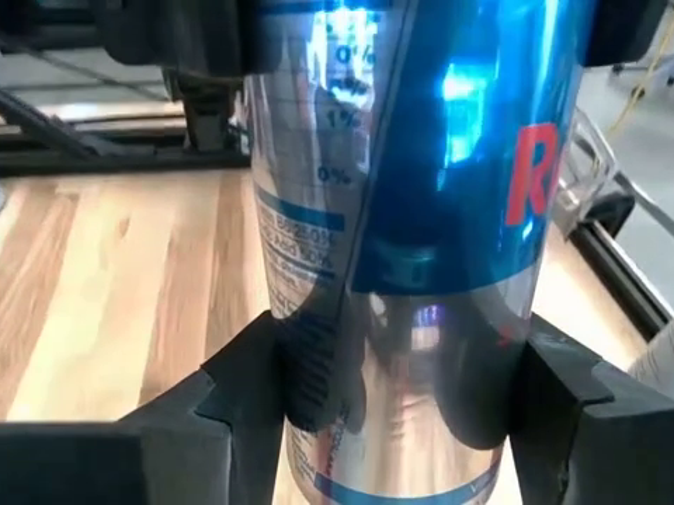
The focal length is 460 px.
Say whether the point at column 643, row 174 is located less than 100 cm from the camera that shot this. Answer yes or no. No
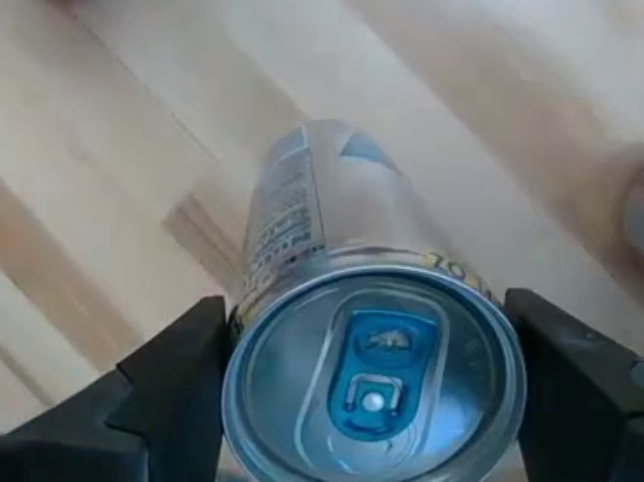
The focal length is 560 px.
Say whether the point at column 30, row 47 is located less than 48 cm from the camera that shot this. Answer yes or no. Yes
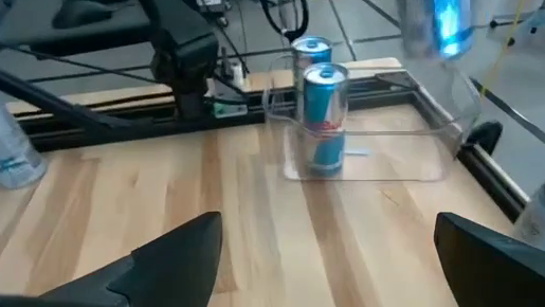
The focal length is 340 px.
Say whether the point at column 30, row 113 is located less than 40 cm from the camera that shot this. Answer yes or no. No
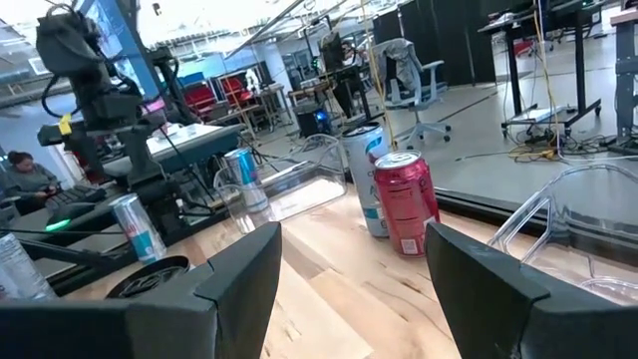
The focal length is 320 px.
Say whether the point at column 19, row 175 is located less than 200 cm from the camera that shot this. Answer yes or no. No
